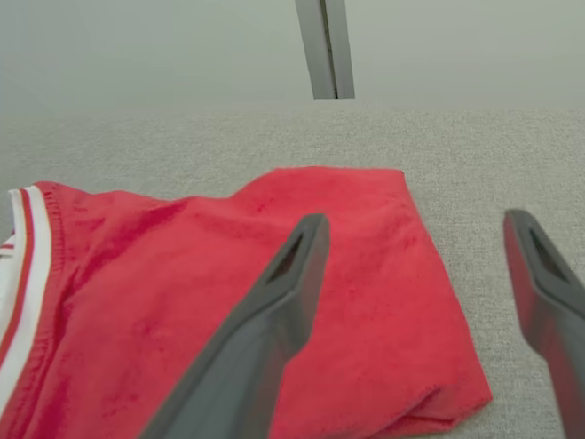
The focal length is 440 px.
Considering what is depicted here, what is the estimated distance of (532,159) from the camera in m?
0.296

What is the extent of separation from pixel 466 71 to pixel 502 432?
2.103 ft

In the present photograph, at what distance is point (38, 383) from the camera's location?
0.197 meters

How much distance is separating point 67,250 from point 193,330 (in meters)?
0.088

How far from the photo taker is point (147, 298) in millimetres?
212

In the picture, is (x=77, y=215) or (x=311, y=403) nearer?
(x=311, y=403)

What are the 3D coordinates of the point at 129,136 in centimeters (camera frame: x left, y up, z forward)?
(14.9, 7.8, 44.6)

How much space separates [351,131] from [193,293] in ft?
0.715

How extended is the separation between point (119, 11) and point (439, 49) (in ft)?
1.773

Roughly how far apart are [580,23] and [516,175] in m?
0.489

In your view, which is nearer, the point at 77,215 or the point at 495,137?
the point at 77,215

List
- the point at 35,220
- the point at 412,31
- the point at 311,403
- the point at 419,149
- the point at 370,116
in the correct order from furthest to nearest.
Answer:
the point at 412,31 → the point at 370,116 → the point at 419,149 → the point at 35,220 → the point at 311,403

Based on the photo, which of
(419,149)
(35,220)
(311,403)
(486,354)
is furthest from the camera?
(419,149)

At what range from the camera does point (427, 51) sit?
677 mm

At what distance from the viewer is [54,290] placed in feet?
0.740

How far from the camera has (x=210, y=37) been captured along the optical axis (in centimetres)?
76.9

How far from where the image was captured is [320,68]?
0.752 metres

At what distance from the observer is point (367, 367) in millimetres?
172

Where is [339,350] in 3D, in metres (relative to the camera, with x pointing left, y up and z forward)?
(-0.019, -0.052, 0.179)

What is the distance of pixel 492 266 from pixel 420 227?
0.048 meters

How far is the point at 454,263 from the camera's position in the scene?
0.234 metres

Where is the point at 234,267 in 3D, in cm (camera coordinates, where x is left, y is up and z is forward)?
(2.7, -2.3, 22.4)

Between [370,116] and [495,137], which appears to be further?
[370,116]
